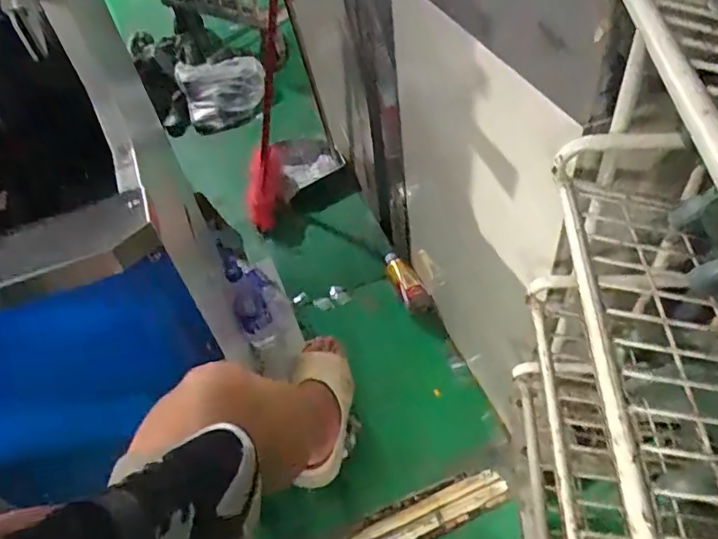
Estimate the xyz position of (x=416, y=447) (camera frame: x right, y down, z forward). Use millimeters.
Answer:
(125, 384, 1177)

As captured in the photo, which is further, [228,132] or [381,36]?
[228,132]

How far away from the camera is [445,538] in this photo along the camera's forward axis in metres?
1.06

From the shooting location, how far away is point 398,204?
1.38 metres

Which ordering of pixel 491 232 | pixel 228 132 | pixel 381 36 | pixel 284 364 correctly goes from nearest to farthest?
1. pixel 491 232
2. pixel 284 364
3. pixel 381 36
4. pixel 228 132

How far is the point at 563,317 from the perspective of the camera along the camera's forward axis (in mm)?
732

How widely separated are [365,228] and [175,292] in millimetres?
960

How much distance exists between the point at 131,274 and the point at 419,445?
0.82 meters

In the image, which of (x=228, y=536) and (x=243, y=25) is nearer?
(x=228, y=536)

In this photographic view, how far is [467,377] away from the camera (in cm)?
125.8

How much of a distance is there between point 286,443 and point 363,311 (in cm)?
72.7

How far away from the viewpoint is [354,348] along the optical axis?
1304 millimetres

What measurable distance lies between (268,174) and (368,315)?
50.3 cm

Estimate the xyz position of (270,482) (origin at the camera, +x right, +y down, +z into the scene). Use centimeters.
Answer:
(-10.7, 25.8, 67.0)

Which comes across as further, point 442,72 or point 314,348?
point 442,72

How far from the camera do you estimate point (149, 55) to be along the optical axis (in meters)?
1.66

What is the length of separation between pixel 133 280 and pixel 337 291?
2.938ft

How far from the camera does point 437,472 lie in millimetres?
1139

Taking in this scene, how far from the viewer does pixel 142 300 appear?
586mm

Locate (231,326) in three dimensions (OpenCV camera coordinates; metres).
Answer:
(-0.260, 0.116, 1.140)

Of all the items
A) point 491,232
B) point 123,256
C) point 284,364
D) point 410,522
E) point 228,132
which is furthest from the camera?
point 228,132

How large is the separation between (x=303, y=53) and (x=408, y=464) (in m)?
1.10

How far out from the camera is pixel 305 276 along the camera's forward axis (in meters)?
1.59
